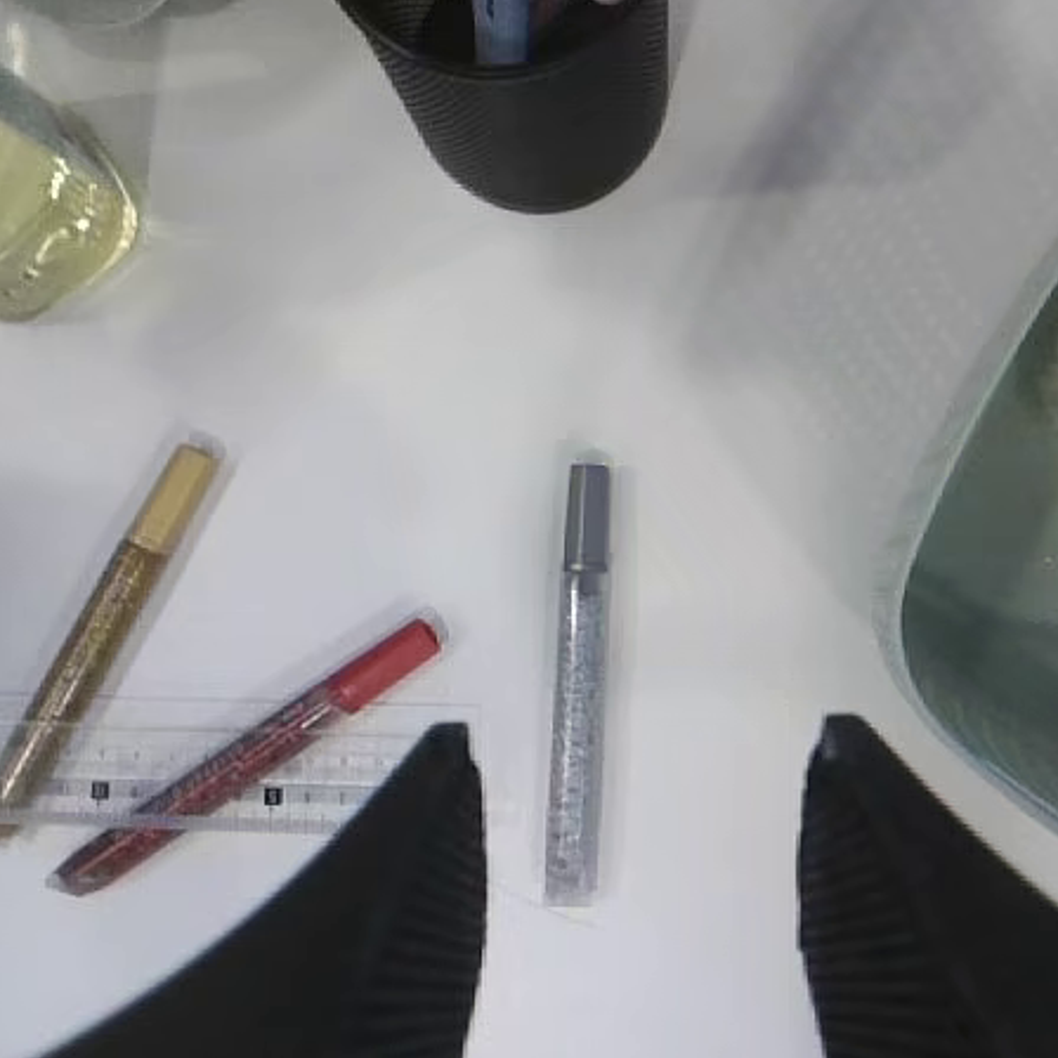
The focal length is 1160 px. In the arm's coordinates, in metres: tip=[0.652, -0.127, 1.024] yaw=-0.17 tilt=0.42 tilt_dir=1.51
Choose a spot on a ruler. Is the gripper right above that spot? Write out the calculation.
Ruler: at (114, 766)
Spot straight below the gripper: (658, 584)
Gap right in the picture ≈ -0.162 m
Gap up in the picture ≈ -0.052 m
Picture right, in the arm's axes = (cos(yaw), sin(yaw)) = (cos(-0.17), sin(-0.17)) = (0.986, -0.169)
Picture up, in the arm's axes = (-sin(yaw), cos(yaw)) = (0.169, 0.986)
Move = gap right * picture right + gap up * picture up = -0.162 * (0.986, -0.169) + (-0.052) * (0.169, 0.986) = (-0.169, -0.024) m
New position = tip + move = (0.652, -0.127) + (-0.169, -0.024) = (0.483, -0.151) m
Length of the move = sqrt((-0.169)^2 + (-0.024)^2) = 0.171 m
Lined up (within 0.02 m)? 0.171 >= 0.02, so no
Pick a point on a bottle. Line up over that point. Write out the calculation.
Bottle: at (10, 211)
Spot straight below the gripper: (658, 584)
Gap right in the picture ≈ -0.170 m
Gap up in the picture ≈ 0.104 m
Picture right, in the arm's axes = (cos(yaw), sin(yaw)) = (cos(-0.17), sin(-0.17)) = (0.986, -0.169)
Picture up, in the arm's axes = (-sin(yaw), cos(yaw)) = (0.169, 0.986)
Move = gap right * picture right + gap up * picture up = -0.170 * (0.986, -0.169) + 0.104 * (0.169, 0.986) = (-0.150, 0.131) m
New position = tip + move = (0.652, -0.127) + (-0.150, 0.131) = (0.502, 0.004) m
Length of the move = sqrt((-0.150)^2 + 0.131^2) = 0.199 m
Already lined up (within 0.02 m)? 0.199 >= 0.02, so no
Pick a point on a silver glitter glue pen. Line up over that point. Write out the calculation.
Silver glitter glue pen: at (572, 865)
Spot straight below the gripper: (658, 584)
Gap right in the picture ≈ -0.025 m
Gap up in the picture ≈ -0.080 m
Picture right, in the arm's axes = (cos(yaw), sin(yaw)) = (cos(-0.17), sin(-0.17)) = (0.986, -0.169)
Picture up, in the arm's axes = (-sin(yaw), cos(yaw)) = (0.169, 0.986)
Move = gap right * picture right + gap up * picture up = -0.025 * (0.986, -0.169) + (-0.080) * (0.169, 0.986) = (-0.038, -0.075) m
New position = tip + move = (0.652, -0.127) + (-0.038, -0.075) = (0.614, -0.202) m
Length of the move = sqrt((-0.038)^2 + (-0.075)^2) = 0.084 m
Already lined up (within 0.02 m)? 0.084 >= 0.02, so no
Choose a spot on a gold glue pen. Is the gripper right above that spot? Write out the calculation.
Gold glue pen: at (79, 671)
Spot straight below the gripper: (658, 584)
Gap right in the picture ≈ -0.171 m
Gap up in the picture ≈ -0.023 m
Picture right, in the arm's axes = (cos(yaw), sin(yaw)) = (cos(-0.17), sin(-0.17)) = (0.986, -0.169)
Picture up, in the arm's axes = (-sin(yaw), cos(yaw)) = (0.169, 0.986)
Move = gap right * picture right + gap up * picture up = -0.171 * (0.986, -0.169) + (-0.023) * (0.169, 0.986) = (-0.172, 0.006) m
New position = tip + move = (0.652, -0.127) + (-0.172, 0.006) = (0.480, -0.121) m
Length of the move = sqrt((-0.172)^2 + 0.006^2) = 0.172 m
Lined up (within 0.02 m)? 0.172 >= 0.02, so no
